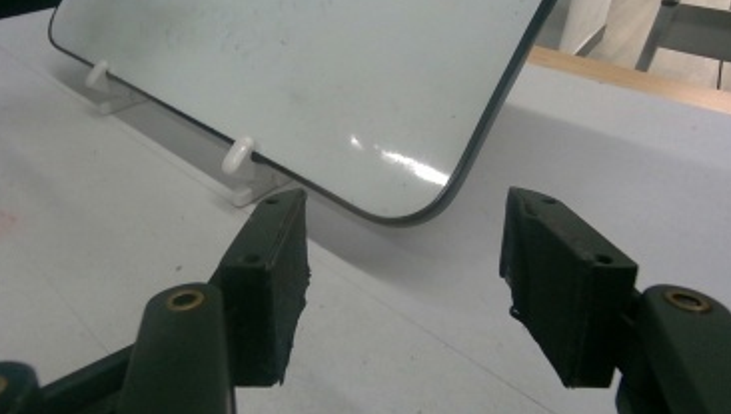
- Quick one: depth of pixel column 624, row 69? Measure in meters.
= 0.425
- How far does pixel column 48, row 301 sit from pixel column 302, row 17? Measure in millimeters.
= 194
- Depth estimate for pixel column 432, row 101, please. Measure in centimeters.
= 19.8
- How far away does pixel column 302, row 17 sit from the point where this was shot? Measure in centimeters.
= 24.5
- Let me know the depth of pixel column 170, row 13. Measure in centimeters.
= 30.0
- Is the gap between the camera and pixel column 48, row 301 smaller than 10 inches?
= yes
